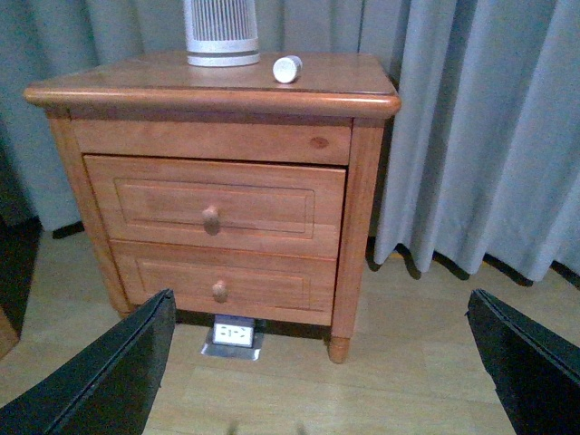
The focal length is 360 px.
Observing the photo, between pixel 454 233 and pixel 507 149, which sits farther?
pixel 454 233

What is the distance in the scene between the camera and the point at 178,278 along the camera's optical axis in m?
0.633

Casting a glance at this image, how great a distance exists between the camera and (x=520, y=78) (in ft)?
2.262

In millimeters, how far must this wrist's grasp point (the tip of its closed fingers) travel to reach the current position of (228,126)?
404

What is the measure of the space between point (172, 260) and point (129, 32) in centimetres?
52.5

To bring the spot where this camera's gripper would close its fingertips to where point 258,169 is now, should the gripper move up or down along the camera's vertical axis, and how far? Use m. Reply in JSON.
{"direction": "up", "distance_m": 0.094}

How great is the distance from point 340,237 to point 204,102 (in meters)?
0.269

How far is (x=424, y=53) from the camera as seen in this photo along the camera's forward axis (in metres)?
0.695

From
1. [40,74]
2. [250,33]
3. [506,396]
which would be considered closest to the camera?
[506,396]

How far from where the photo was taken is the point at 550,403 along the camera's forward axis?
7.3 centimetres

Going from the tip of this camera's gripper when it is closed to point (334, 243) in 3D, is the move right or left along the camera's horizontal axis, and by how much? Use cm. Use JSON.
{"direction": "right", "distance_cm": 5.9}

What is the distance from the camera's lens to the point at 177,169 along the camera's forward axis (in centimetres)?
51.4

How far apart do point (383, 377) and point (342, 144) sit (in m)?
0.467

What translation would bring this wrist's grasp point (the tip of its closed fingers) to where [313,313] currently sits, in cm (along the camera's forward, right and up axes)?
(53.4, 3.2, -13.8)

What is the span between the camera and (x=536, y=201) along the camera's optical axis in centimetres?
82.7

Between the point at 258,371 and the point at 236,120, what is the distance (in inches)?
18.77

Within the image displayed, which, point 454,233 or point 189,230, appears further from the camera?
point 454,233

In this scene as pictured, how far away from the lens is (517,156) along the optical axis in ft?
2.463

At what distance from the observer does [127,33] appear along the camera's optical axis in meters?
0.770

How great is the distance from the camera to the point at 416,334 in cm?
77.2

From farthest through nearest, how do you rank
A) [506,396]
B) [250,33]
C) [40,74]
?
1. [40,74]
2. [250,33]
3. [506,396]

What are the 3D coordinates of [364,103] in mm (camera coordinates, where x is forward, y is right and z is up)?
(419, 87, 137)

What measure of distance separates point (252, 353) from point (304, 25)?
2.195 feet

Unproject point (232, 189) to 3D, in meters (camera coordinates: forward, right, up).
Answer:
(0.518, -0.083, 0.046)

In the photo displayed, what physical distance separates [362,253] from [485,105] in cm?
45.1

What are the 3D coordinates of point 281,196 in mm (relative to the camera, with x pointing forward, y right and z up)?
(512, -13, 36)

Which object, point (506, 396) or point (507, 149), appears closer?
point (506, 396)
